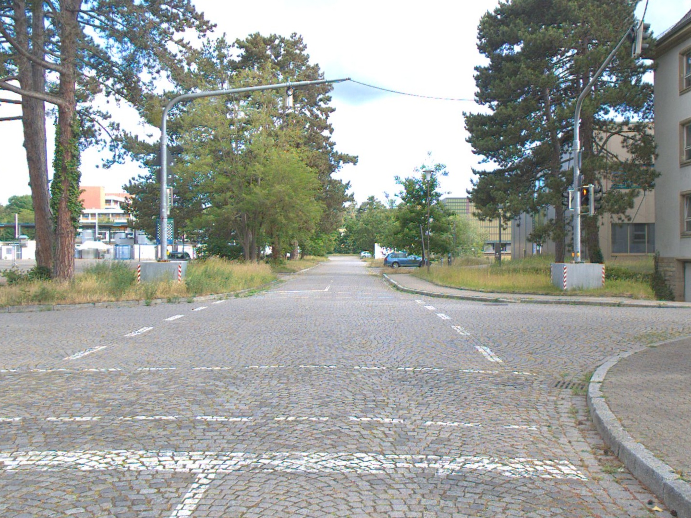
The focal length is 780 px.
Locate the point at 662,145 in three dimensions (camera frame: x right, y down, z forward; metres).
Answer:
(17.30, -5.87, 41.78)

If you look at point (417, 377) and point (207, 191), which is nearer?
point (417, 377)

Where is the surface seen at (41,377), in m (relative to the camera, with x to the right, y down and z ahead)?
(-3.75, 1.39, 9.67)

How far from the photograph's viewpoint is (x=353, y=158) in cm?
6890

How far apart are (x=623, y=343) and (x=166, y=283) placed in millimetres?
15239

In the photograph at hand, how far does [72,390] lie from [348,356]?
3852 mm

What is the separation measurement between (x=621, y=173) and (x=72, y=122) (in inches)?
1022

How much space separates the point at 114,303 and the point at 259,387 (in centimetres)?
1435

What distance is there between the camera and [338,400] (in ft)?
26.4

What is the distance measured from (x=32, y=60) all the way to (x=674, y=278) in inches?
1275

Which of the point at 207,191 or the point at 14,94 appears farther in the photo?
the point at 207,191

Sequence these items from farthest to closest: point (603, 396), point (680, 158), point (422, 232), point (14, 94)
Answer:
point (422, 232)
point (680, 158)
point (14, 94)
point (603, 396)

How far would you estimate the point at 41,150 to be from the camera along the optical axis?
88.7ft

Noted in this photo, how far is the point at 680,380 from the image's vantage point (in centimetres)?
880

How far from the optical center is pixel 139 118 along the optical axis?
2862 centimetres

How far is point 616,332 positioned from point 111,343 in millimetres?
9150

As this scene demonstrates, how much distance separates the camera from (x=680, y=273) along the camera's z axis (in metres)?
40.2

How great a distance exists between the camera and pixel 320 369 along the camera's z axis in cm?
986

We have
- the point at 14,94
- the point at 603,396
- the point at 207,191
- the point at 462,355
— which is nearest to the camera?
the point at 603,396

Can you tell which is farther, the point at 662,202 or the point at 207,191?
the point at 207,191

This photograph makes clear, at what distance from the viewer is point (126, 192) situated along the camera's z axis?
203 ft

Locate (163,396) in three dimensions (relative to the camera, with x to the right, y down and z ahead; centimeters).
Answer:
(-194, 139, 830)

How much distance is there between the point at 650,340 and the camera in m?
13.6
